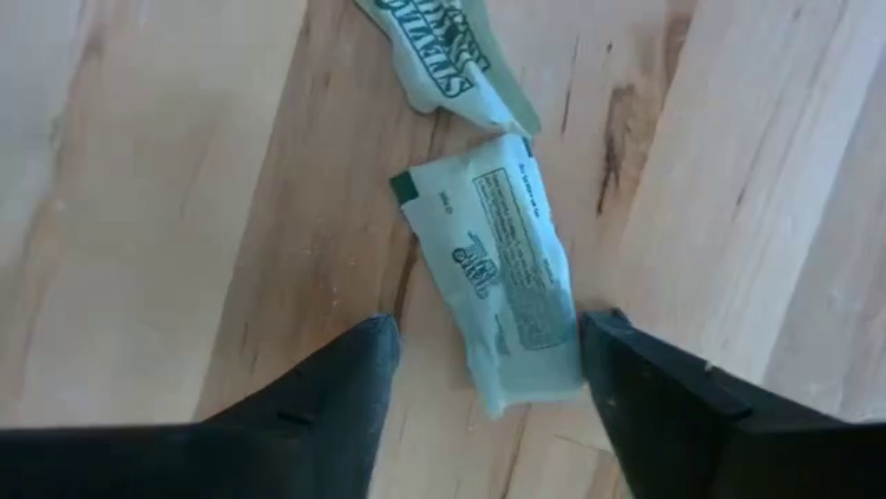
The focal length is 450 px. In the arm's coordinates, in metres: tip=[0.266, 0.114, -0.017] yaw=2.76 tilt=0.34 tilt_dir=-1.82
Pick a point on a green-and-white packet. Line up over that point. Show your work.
Green-and-white packet: at (505, 277)
Where the gripper would land: (492, 327)
Gap right in the picture ≈ 0.002 m
Gap up in the picture ≈ 0.013 m
Picture right, in the arm's axes = (cos(yaw), sin(yaw)) = (cos(2.76), sin(2.76)) = (-0.928, 0.372)
Picture up, in the arm's axes = (-sin(yaw), cos(yaw)) = (-0.372, -0.928)
Move = gap right · picture right + gap up · picture up = 0.002 · (-0.928, 0.372) + 0.013 · (-0.372, -0.928) = (-0.007, -0.011) m
New position = tip + move = (0.266, 0.114) + (-0.007, -0.011) = (0.259, 0.103) m
Distance to move = √((-0.007)² + (-0.011)²) = 0.013 m
Lined up already (within 0.02 m)? 0.013 < 0.02, so yes
